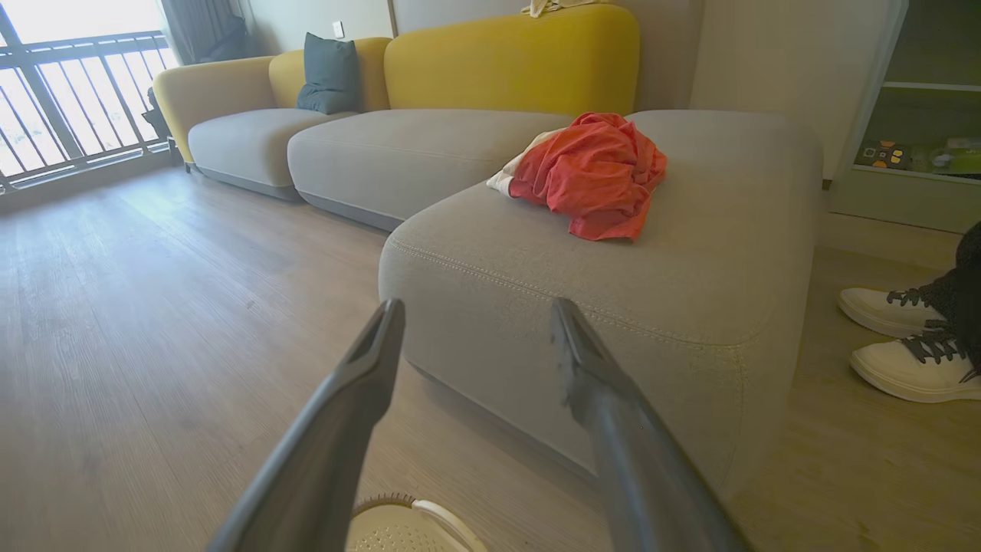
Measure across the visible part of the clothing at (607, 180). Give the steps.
Real size ≈ 17.4 cm
Endpoints: (534, 139), (649, 204)
Apparent size = √((649 − 534)² + (204 − 139)²) = 132 px
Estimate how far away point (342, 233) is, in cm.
141.6
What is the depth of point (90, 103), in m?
2.33
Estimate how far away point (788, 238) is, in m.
0.46
